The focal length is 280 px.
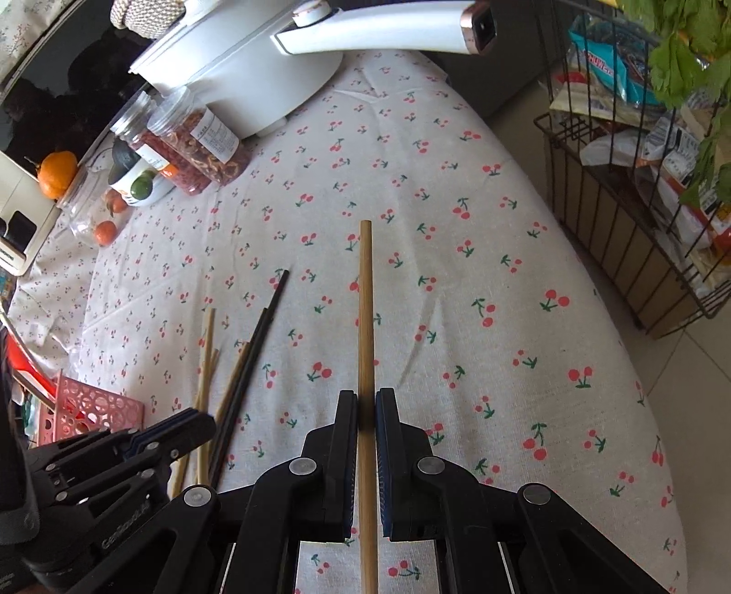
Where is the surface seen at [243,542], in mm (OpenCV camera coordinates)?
(-24, 46, 51)

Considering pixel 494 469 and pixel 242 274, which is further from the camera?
pixel 242 274

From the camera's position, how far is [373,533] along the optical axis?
0.113 metres

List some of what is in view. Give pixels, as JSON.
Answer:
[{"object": "wire rack", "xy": [640, 206]}, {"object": "darker wooden chopstick", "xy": [366, 297]}]

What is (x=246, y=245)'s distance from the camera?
0.962 ft

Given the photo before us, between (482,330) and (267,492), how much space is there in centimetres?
14.7

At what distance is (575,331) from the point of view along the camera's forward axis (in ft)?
0.516

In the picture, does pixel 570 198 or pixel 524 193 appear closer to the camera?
pixel 524 193

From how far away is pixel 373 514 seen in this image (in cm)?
11.6

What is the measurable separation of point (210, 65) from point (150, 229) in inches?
9.75

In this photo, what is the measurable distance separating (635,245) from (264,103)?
0.436m

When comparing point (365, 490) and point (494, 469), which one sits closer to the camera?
point (365, 490)

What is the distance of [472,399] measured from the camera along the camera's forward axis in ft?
0.556

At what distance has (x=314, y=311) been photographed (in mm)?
235

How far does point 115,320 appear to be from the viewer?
0.353m

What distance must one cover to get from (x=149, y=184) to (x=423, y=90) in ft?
1.107

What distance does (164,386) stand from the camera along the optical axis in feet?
0.894

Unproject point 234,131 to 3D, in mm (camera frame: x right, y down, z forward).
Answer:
(-153, -204, 330)
